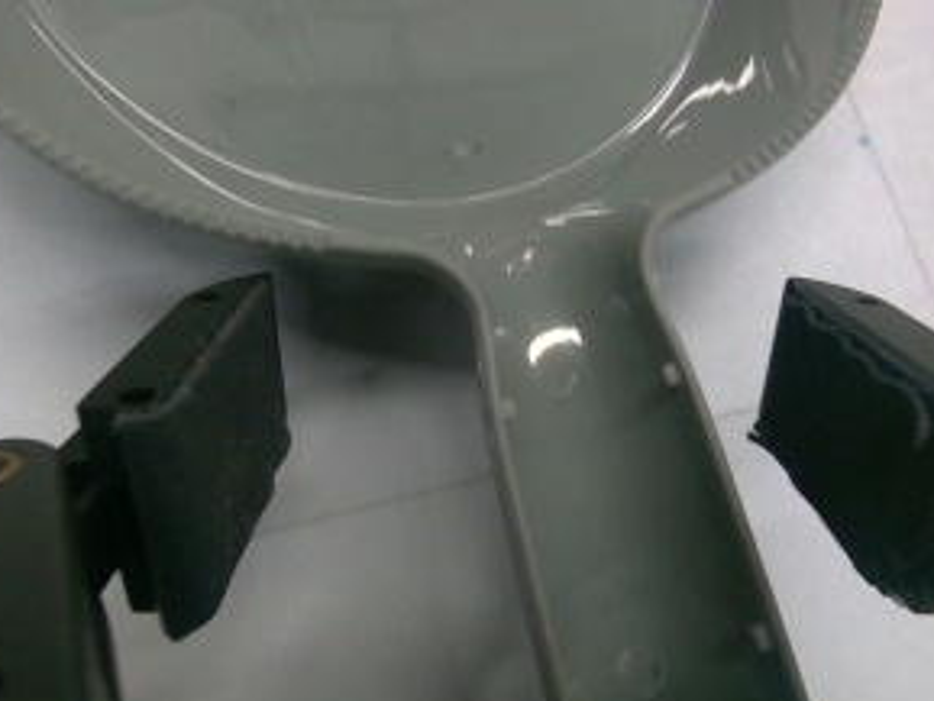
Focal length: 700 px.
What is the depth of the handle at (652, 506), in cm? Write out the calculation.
True size ≈ 2.7 cm
Endpoints: (515, 544), (727, 486)
Apparent size = √((727 − 515)² + (544 − 486)²) = 220 px
Depth = focal length × true size / apparent size = 700 × 2.7 / 220 = 8.6 cm
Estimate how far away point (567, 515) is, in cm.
8.9
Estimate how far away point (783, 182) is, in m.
0.144
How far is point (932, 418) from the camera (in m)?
0.075
